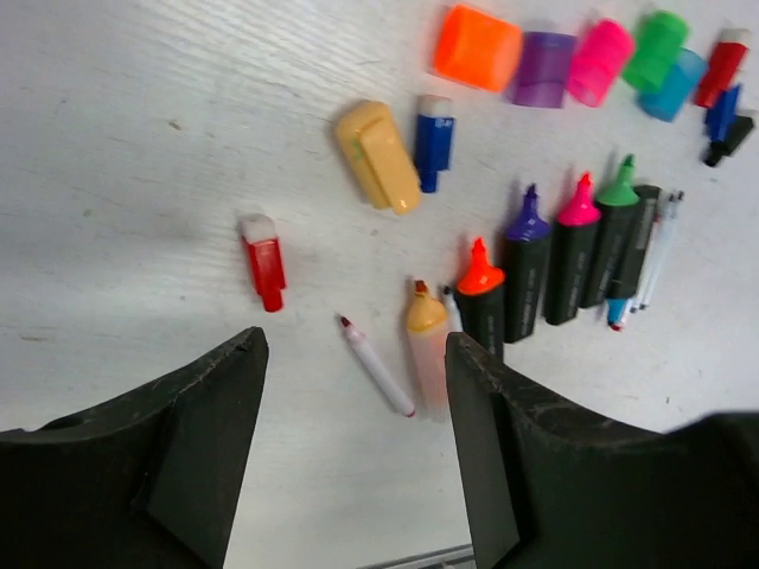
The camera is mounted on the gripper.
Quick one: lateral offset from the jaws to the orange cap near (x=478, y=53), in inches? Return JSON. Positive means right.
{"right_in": 2}
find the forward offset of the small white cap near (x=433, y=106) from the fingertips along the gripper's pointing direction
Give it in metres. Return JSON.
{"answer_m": 0.10}
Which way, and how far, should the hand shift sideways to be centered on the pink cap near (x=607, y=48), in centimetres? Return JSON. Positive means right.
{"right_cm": 12}
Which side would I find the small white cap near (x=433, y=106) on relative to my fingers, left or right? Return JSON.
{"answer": "right"}
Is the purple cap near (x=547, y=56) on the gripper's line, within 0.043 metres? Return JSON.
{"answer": false}
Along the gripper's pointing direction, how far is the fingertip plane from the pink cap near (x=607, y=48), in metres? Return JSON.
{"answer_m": 0.14}
